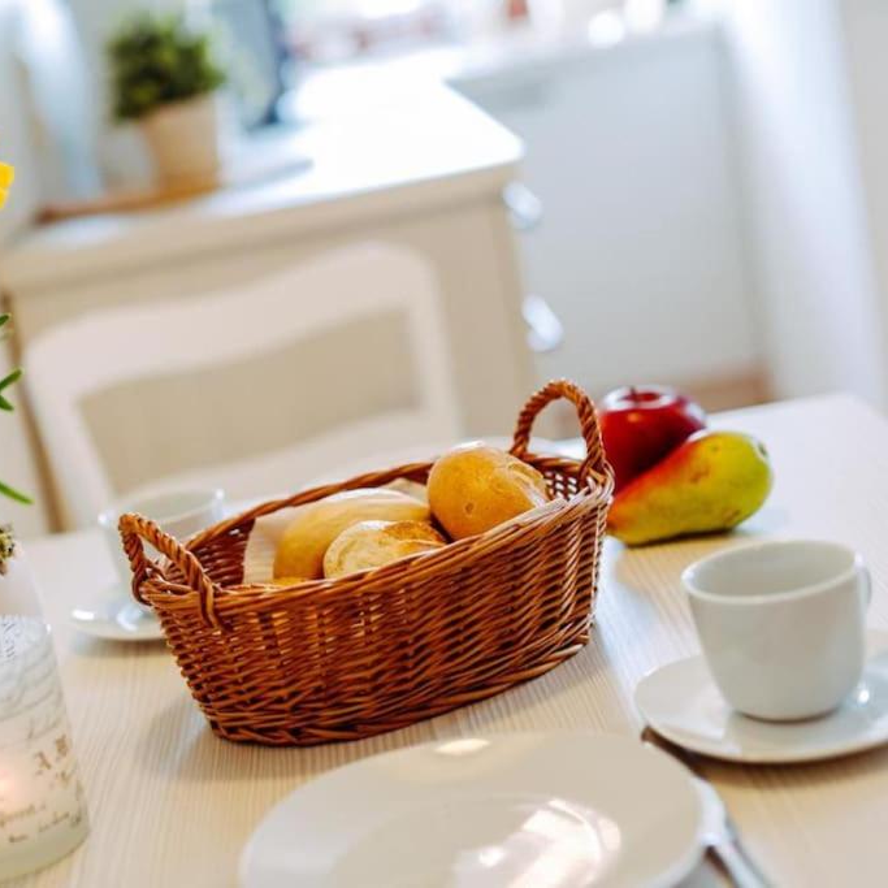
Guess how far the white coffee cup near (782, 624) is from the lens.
Somewhere near 1.14 m.
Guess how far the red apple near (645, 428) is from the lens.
Somewhere near 1.50 m.
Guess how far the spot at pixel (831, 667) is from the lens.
Somewhere near 1.14 m.
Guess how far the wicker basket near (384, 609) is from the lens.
Somewhere near 1.26 m.
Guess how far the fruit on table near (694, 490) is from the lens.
Somewhere near 1.43 m.
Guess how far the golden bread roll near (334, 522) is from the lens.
Somewhere near 1.35 m.
